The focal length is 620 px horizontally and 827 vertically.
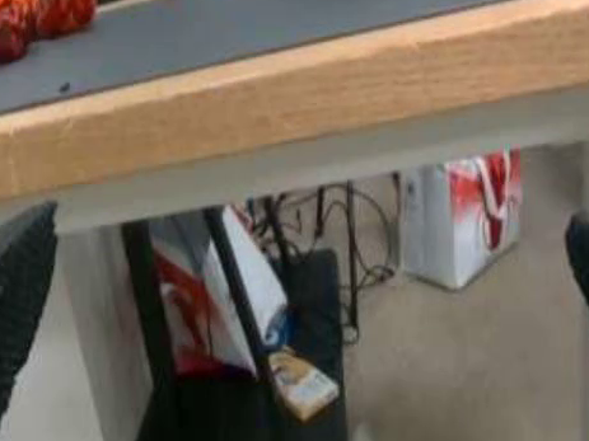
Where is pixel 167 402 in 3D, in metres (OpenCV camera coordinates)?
(-0.269, 0.286, 1.294)

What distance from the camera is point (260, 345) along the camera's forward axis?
1.212 meters

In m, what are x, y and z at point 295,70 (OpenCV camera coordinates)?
(0.000, -0.042, 0.230)

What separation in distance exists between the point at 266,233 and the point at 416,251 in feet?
1.445

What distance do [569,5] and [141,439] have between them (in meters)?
1.197

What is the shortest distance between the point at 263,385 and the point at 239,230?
268 millimetres

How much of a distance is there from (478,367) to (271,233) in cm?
69.3

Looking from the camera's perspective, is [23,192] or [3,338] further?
[23,192]

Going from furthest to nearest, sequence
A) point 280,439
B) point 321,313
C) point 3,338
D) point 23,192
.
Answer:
point 321,313, point 280,439, point 23,192, point 3,338

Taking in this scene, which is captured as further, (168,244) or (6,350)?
(168,244)

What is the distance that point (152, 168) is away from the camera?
0.243 meters

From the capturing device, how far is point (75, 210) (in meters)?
0.258

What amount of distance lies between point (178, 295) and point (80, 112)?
44.27 inches

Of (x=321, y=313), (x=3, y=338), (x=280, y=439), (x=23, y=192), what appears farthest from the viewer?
(x=321, y=313)

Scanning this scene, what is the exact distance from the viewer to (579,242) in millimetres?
124

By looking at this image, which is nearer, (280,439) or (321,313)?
(280,439)

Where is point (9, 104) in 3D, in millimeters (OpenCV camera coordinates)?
(-132, -40, 277)

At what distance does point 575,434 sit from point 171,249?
0.832 meters

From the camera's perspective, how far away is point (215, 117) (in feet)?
0.773

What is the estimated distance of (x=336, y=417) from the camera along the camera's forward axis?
4.051 feet

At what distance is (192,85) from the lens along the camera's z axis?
9.27 inches

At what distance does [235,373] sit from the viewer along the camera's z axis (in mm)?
1392

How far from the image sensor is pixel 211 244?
4.165 ft
